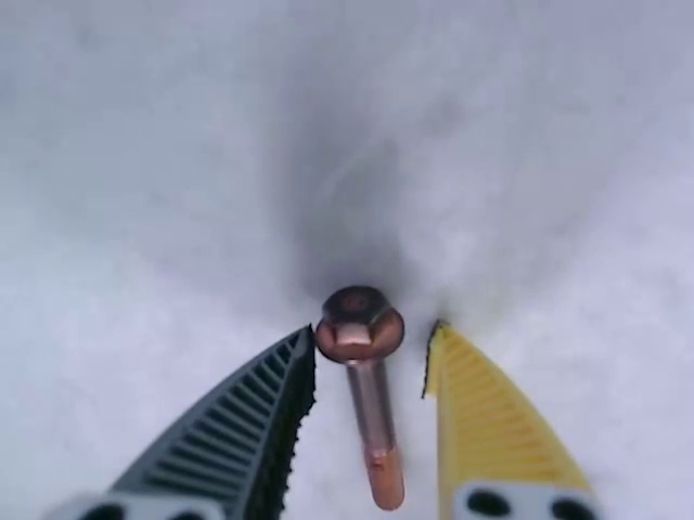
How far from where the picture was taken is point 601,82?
9.4 cm

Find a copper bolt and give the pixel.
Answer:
(369, 434)

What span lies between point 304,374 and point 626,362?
0.08 m

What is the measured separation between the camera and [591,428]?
0.426 ft

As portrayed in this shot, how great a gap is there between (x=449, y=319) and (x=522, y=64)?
58mm

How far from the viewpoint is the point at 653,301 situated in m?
0.11

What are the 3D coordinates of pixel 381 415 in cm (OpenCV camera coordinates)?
(0.8, 3.7, 11.9)

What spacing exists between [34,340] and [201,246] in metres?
0.06

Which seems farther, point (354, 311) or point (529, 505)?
point (354, 311)

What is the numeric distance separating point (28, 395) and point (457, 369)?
0.12 metres

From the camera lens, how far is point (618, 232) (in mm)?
107

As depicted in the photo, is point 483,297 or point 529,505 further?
point 483,297

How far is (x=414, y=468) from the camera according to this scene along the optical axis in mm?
142

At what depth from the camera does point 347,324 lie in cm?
10.5

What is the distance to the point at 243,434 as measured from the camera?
90mm

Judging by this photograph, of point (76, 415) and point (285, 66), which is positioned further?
point (76, 415)

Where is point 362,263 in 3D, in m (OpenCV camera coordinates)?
(0.003, 0.000, 0.116)

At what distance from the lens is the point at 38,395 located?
0.14 meters
